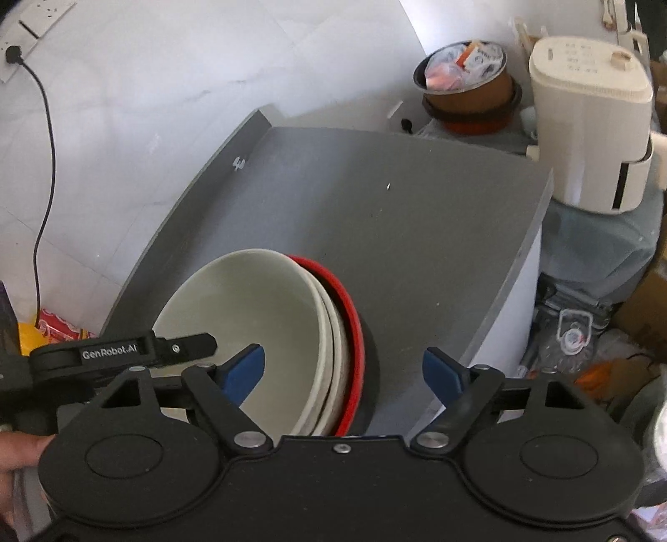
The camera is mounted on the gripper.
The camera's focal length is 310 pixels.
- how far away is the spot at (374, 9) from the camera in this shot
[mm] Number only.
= 561
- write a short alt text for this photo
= a black gripper with blue pads reaches toward a stack of bowls on a grey surface.
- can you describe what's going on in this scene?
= a black two-jaw gripper is held over a grey surface where a few pale bowls and a red one are nested together. behind it, a white appliance and some pots sit off to the right, with clutter below them. a black cord hangs from a socket on the pale wall at the left.
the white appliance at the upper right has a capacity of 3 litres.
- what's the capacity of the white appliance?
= it holds 3 litres.
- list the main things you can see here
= stacked bowls, grey tabletop, white appliance, pots, plug and cord, gripper
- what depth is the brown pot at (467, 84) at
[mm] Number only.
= 509
